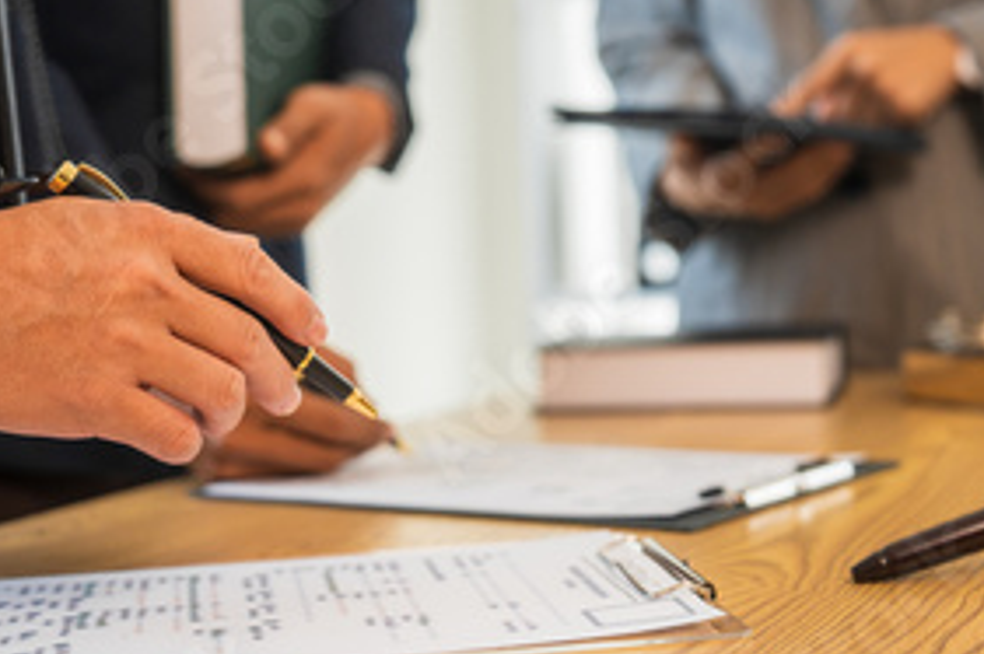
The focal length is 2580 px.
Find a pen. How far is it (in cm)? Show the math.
Position in the image: (285, 344)
Opposite edges: (61, 166), (379, 417)
Span in pixels = sqrt((379 - 61)^2 + (417 - 166)^2) = 405 px
Physical span ≈ 15.2 cm
Distance from the camera = focal length * physical span / span in pixels = 2580 * 15.2 / 405 = 96.8 cm
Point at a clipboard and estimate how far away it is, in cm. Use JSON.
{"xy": [285, 617], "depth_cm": 93.9}
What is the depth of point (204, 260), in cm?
93.8
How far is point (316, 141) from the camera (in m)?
1.40
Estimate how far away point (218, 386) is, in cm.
93.7
